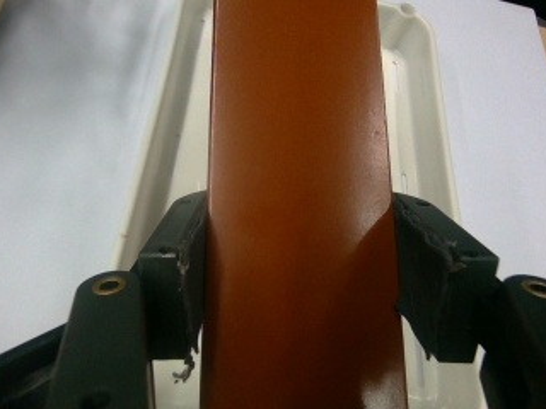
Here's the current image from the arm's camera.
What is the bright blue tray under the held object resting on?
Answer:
The tray is off-white, not blue; it's on a white surface.
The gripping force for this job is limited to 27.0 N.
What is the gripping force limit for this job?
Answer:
27.0 N
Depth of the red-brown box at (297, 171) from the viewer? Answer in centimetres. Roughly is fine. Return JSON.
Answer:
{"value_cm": 8}
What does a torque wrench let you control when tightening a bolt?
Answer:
How much turning force is applied
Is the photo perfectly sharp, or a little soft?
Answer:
A little soft
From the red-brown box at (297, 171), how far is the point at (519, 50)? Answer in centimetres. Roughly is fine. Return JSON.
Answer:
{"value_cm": 41}
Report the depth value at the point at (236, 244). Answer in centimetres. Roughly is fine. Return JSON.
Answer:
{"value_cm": 8}
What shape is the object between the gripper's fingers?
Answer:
A long rectangular block shape
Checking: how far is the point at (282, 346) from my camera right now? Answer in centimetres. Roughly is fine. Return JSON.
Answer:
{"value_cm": 8}
